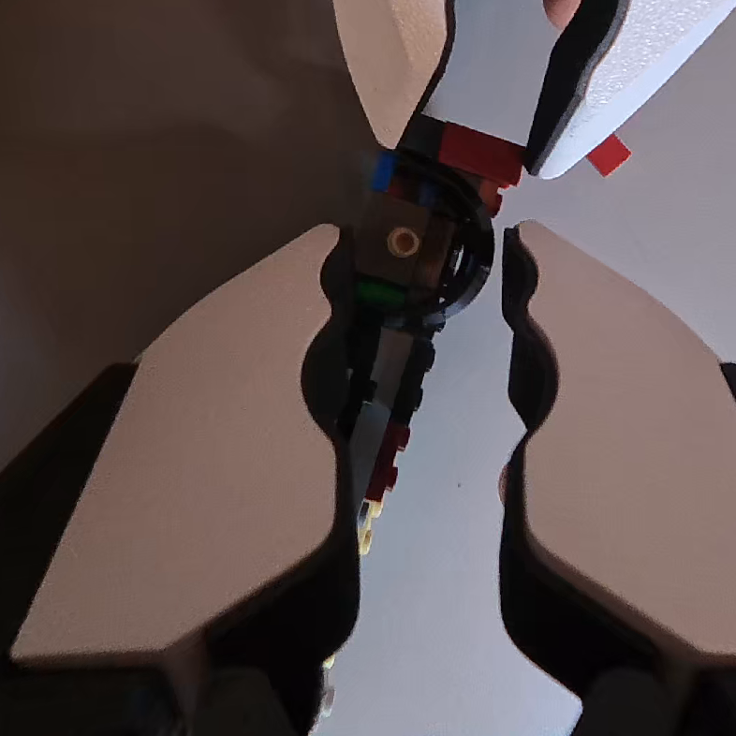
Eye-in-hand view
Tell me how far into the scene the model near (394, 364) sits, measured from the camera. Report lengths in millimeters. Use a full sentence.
The depth of the model near (394, 364) is 141 millimeters.
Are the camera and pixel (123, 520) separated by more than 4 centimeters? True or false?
True.
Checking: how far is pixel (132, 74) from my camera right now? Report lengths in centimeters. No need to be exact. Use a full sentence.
From the lens, pixel (132, 74) is about 19 centimeters away.
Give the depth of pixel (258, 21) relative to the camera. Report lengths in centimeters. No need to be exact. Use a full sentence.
The camera sees pixel (258, 21) at a depth of 18 centimeters.
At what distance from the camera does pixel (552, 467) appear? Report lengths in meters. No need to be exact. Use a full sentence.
The distance between the lens and pixel (552, 467) is 0.08 meters.
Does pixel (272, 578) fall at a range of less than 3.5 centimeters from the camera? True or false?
False.
